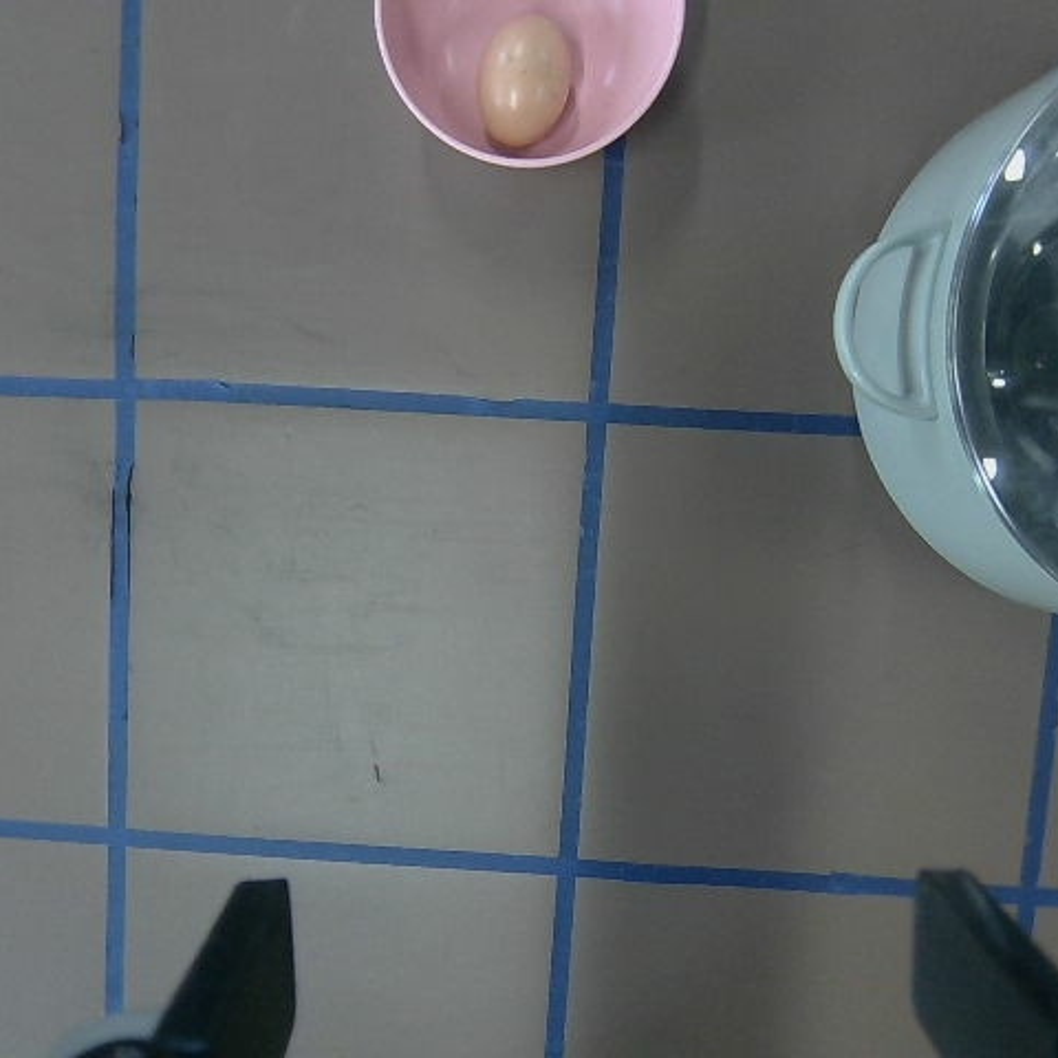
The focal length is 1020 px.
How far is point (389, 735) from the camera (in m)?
0.53
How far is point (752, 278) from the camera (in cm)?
50.3
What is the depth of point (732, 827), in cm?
53.0
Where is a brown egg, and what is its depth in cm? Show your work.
Location: (525, 67)
Opposite edges: (479, 81), (569, 81)
Size in the image = 569 - 479 = 90 px
Real size ≈ 4.2 cm
Distance = focal length × real size / size in the image = 1020 × 4.2 / 90 = 47.6 cm
